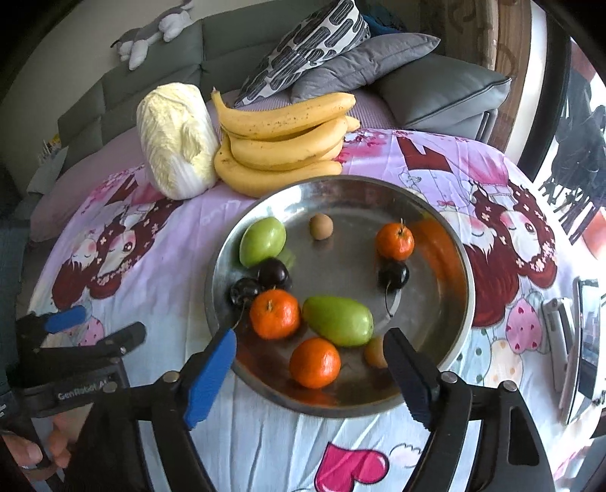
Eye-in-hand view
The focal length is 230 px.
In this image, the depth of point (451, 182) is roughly 28 cm.
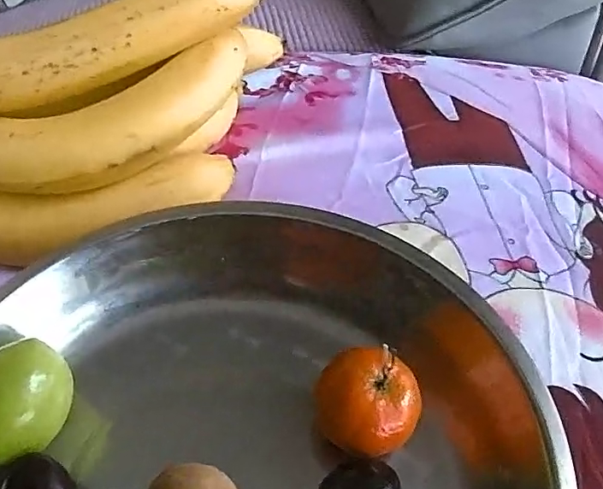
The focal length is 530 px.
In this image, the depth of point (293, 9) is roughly 47 cm.
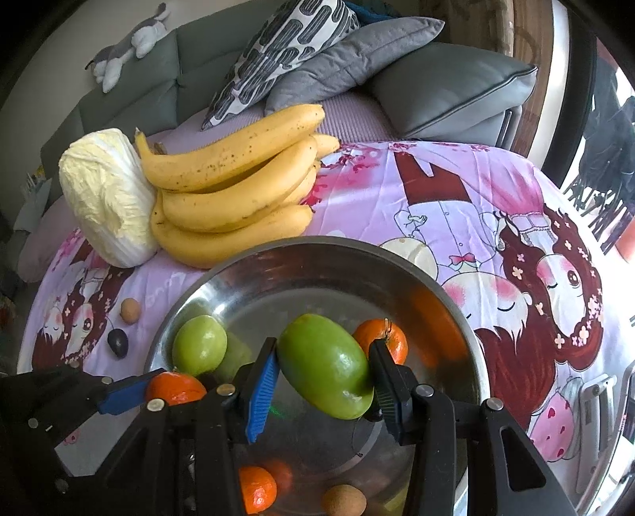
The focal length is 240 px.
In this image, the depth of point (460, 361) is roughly 13 cm.
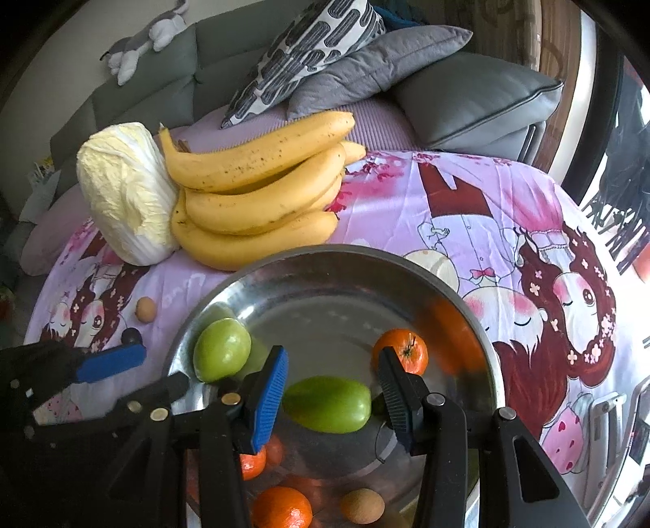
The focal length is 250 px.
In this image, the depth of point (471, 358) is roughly 14 cm.
